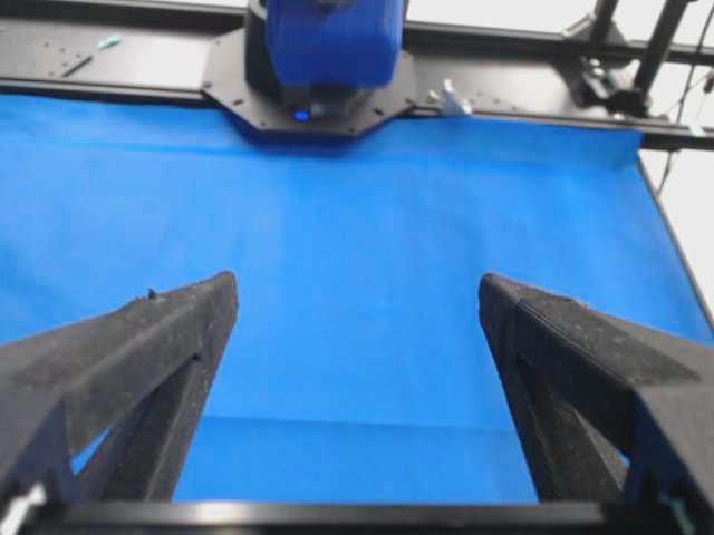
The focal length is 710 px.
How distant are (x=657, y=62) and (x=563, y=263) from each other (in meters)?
0.300

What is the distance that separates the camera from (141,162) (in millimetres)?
602

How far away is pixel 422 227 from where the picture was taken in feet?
1.908

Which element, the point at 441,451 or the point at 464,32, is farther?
the point at 464,32

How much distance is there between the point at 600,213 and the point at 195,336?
542 millimetres

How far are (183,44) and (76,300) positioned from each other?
350 mm

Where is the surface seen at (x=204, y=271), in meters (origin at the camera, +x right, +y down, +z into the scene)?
(-0.104, 0.007, 0.528)

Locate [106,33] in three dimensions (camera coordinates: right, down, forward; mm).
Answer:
(-247, -238, 738)

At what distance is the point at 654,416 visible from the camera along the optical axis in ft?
0.290

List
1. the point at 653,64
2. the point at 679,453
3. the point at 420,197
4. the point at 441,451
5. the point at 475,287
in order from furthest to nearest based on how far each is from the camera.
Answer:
the point at 653,64 > the point at 420,197 > the point at 475,287 > the point at 441,451 > the point at 679,453

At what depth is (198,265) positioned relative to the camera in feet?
1.741

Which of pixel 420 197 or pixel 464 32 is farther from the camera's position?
pixel 464 32

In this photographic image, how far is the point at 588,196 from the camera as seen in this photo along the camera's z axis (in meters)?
0.628

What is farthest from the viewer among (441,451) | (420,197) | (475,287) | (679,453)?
(420,197)

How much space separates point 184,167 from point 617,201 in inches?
14.92

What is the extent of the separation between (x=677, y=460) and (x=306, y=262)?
46.2 cm

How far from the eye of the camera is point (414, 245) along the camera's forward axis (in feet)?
1.858

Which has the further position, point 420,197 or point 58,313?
point 420,197

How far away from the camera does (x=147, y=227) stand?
0.552 m

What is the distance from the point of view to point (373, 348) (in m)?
0.496

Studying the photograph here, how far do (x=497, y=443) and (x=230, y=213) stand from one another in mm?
270

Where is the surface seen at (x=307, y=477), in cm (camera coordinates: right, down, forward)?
(-2.2, 12.9, 42.6)

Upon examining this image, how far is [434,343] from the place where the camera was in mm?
503
